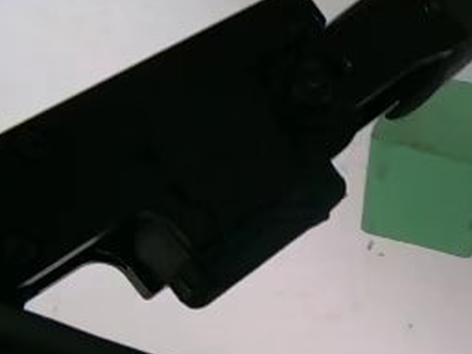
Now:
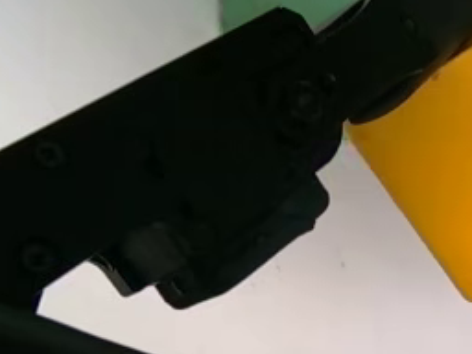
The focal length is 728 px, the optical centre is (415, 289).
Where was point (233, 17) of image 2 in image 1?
[385, 134]
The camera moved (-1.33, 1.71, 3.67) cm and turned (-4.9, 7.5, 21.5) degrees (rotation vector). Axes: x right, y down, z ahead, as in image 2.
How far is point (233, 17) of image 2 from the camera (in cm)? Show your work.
In image 1: (385, 134)
Lens distortion: small
With the camera's turn undone = (385, 134) rotated by (4.9, -7.5, -21.5) degrees = (220, 106)
Disparity in y = 106 − 17 = 89 px
Pixels from centre = 106 − 289 = -183 px
Depth = (focal length × move down − pixels from centre × move ahead) / disparity = (728 × 1.71 − (-183) × 3.67) / 89 = (1244.88 − (-671.61)) / 89 = 1916.49 / 89 = 21.5 cm
